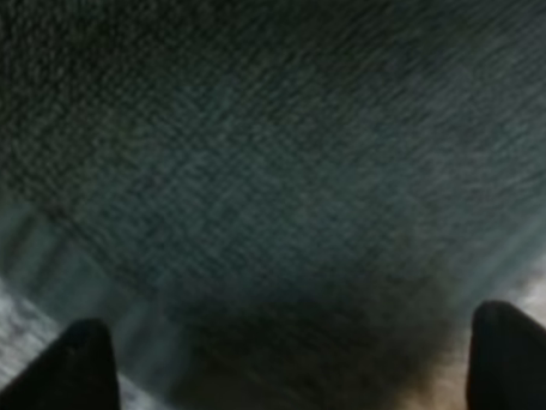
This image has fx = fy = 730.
Please compute the straight-line distance between the spot at pixel column 200, row 121 and the spot at pixel column 333, row 180. Answer in centimeters. Return JSON. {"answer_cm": 2}
Please compute the straight-line distance between the spot at pixel column 225, row 345 and the spot at pixel column 121, row 125. Answer in centimeters. Return JSON. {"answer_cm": 4}
does the spot at pixel column 338, row 240 sit further than 8.5 cm away from the lens
Return JSON. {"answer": true}
Compute the depth of the spot at pixel column 200, row 121 in camera coordinates. Answer in centimeters. Return JSON. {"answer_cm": 11}
camera to the spot at pixel column 335, row 241 distance pls
Answer in centimeters. Return JSON. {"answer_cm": 11}
How far is the spot at pixel column 225, row 345 from me, looking through this camera in centimeters? Return JSON. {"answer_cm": 11}
